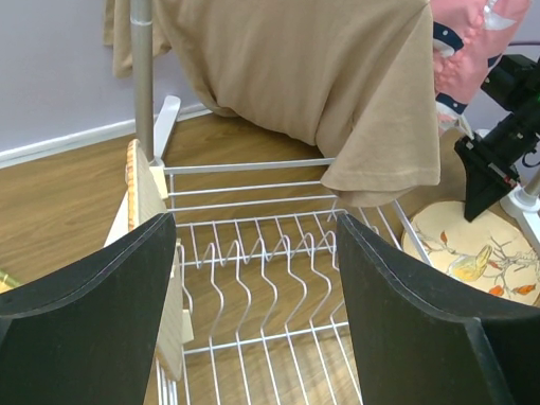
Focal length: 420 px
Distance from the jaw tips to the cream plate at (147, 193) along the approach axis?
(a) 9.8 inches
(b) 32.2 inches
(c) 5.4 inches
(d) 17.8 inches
c
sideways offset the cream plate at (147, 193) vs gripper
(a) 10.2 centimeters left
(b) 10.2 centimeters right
a
